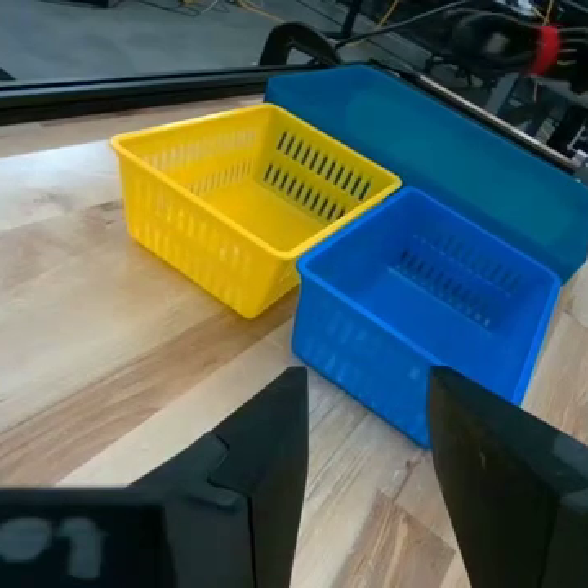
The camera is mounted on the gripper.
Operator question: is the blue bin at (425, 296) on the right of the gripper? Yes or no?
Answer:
yes
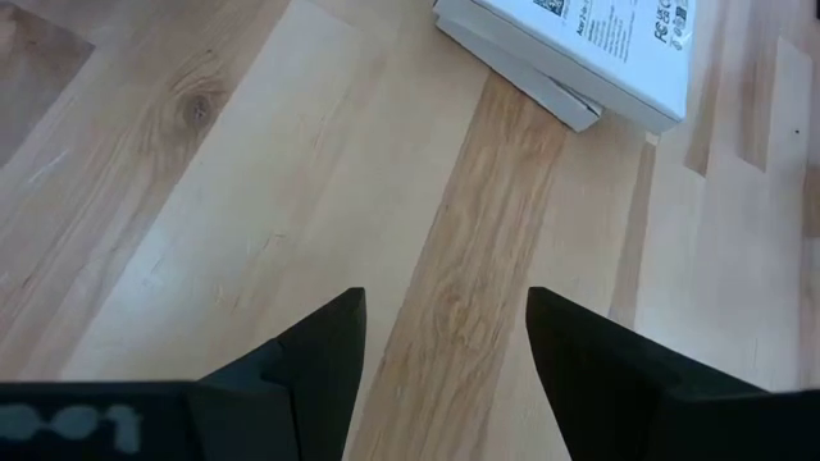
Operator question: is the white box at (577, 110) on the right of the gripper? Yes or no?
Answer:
yes
